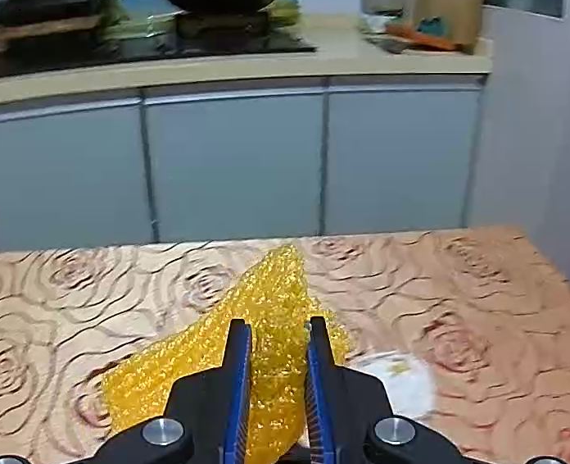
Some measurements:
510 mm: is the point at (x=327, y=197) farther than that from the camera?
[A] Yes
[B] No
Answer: [A] Yes
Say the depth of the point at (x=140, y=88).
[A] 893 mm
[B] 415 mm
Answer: [A] 893 mm
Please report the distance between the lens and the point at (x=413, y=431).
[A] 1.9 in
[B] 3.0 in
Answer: [B] 3.0 in
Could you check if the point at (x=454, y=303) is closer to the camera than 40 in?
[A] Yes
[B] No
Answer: [A] Yes
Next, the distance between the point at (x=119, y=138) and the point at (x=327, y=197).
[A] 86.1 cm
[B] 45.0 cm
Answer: [B] 45.0 cm
